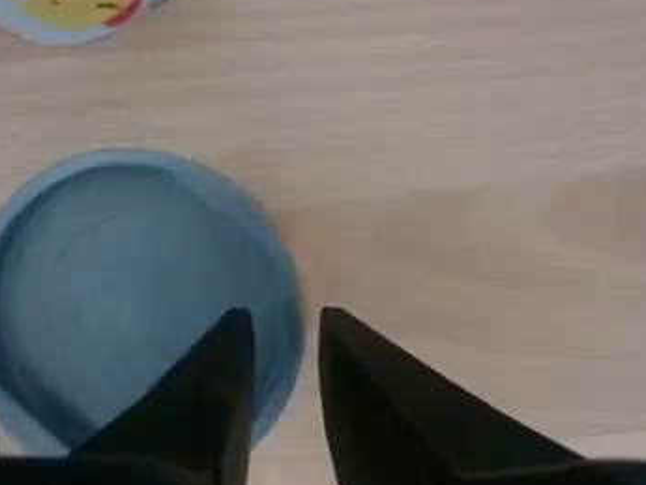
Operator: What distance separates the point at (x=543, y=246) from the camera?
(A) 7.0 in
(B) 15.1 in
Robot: (A)
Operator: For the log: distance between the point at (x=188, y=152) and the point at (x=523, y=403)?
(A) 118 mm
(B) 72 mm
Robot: (A)
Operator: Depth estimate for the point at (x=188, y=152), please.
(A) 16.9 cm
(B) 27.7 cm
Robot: (A)
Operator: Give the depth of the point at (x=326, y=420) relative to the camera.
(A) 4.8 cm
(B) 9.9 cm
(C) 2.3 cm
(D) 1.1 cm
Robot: (B)
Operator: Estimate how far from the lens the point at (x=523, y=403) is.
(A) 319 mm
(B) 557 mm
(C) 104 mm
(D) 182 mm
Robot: (D)
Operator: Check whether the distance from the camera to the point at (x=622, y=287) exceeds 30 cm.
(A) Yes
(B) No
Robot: (B)
